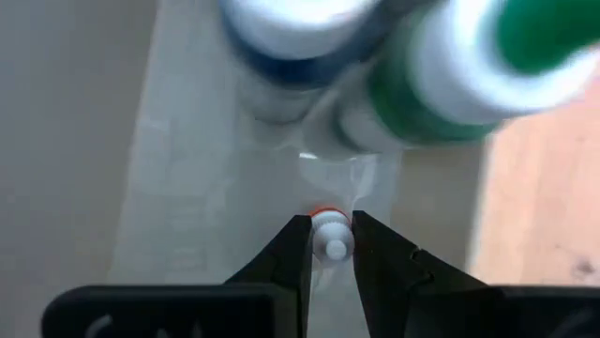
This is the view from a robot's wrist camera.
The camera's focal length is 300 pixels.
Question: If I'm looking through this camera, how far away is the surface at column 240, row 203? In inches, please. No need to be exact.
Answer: 6 in

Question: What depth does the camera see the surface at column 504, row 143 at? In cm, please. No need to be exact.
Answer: 16 cm

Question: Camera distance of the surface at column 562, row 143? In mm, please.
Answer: 161 mm

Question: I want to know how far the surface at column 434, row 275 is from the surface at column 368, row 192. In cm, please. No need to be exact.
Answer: 9 cm

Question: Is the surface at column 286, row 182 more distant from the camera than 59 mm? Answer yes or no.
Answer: yes

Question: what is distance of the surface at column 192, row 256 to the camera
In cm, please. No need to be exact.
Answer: 14 cm

